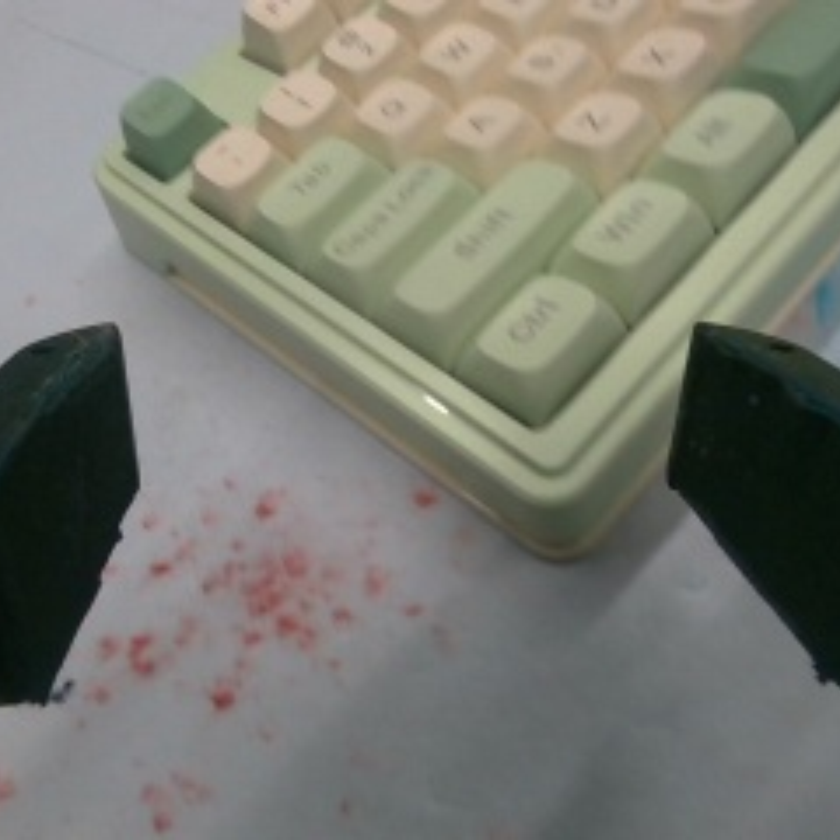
How wide do my fingers need to spread to hold the Ctrl key at pixel column 551, row 334 in centimetres? Roughly is fine.
Answer:
I'd estimate 2cm.
So how far away from us is the Ctrl key at pixel column 551, row 334 in this picture in centimetres? Roughly is fine.
Answer:
11cm.
Straight-line distance, the Ctrl key at pixel column 551, row 334 to the keyboard at pixel column 460, row 190 in centimetres? Roughly is fine.
Answer:
Looks like 4cm.
